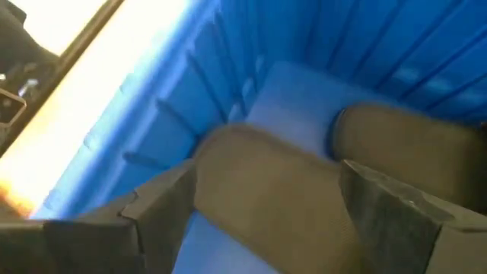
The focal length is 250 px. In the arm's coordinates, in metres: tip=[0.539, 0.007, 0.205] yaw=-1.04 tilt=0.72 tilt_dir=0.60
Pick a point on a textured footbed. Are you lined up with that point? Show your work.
Textured footbed: pixel (269, 196)
Where the gripper would land, going straight down: (261, 205)
Gap right in the picture: about 0.009 m
Gap up in the picture: about 0.007 m
Picture right, in the arm's axes = (cos(yaw), sin(yaw)) = (cos(-1.04), sin(-1.04)) = (0.506, -0.862)
Picture up, in the arm's axes = (-sin(yaw), cos(yaw)) = (0.862, 0.506)
Move = gap right * picture right + gap up * picture up = 0.009 * (0.506, -0.862) + 0.007 * (0.862, 0.506) = (0.011, -0.004) m
New position = tip + move = (0.539, 0.007) + (0.011, -0.004) = (0.550, 0.003) m
Distance to move = sqrt(0.011^2 + (-0.004)^2) = 0.012 m
Lined up (within 0.02 m)? 0.012 < 0.02, so yes
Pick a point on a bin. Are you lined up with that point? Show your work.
Bin: pixel (266, 64)
Where the gripper would land, going straight down: (261, 205)
Gap right in the picture: about 0.012 m
Gap up in the picture: about 0.174 m
Picture right, in the arm's axes = (cos(yaw), sin(yaw)) = (cos(-1.04), sin(-1.04)) = (0.506, -0.862)
Picture up, in the arm's axes = (-sin(yaw), cos(yaw)) = (0.862, 0.506)
Move = gap right * picture right + gap up * picture up = 0.012 * (0.506, -0.862) + 0.174 * (0.862, 0.506) = (0.156, 0.078) m
New position = tip + move = (0.539, 0.007) + (0.156, 0.078) = (0.695, 0.085) m
Distance to move = sqrt(0.156^2 + 0.078^2) = 0.174 m
Lined up (within 0.02 m)? 0.174 >= 0.02, so no
